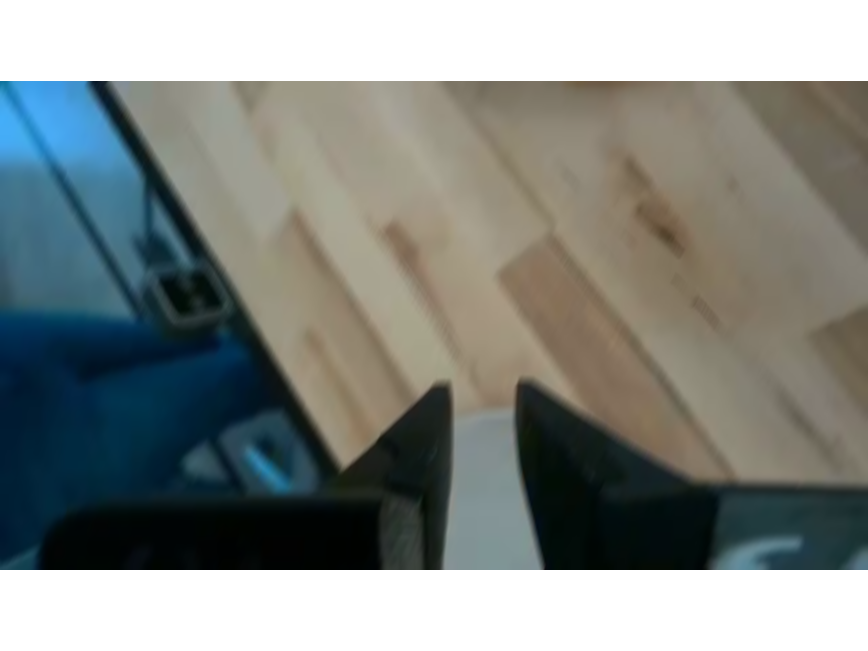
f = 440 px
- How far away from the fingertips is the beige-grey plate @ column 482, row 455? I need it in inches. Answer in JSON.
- {"result_in": 6.8}
